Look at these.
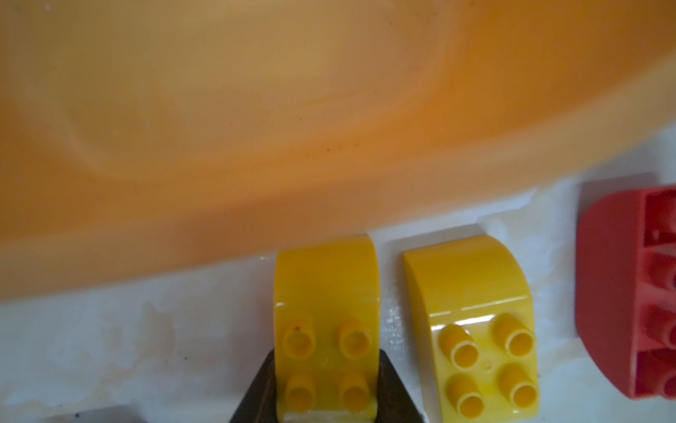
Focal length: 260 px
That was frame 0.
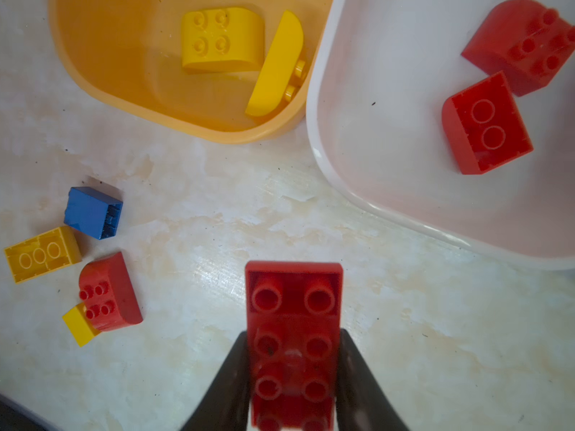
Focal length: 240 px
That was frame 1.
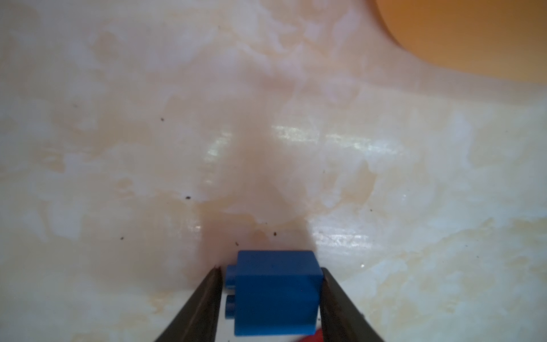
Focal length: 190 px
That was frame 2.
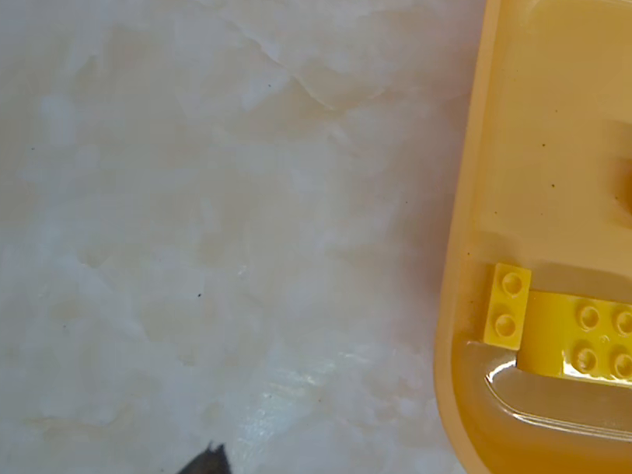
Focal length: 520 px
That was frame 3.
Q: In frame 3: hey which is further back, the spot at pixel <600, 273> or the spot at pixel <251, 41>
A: The spot at pixel <251, 41>.
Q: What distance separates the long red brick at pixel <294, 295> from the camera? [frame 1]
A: 7.9 centimetres.
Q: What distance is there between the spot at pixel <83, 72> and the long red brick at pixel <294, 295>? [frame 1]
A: 17.2 centimetres.
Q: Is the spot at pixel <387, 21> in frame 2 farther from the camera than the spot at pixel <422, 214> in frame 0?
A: No.
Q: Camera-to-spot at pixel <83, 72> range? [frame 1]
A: 14.1 centimetres.
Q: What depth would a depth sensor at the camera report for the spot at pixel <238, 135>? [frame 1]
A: 12.5 centimetres.
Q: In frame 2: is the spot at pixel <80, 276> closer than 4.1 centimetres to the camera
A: No.
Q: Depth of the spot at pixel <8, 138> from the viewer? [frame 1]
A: 23.4 centimetres.
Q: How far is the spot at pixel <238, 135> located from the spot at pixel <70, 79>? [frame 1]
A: 20.6 centimetres.
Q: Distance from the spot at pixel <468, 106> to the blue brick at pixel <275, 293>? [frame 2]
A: 11.8 centimetres.
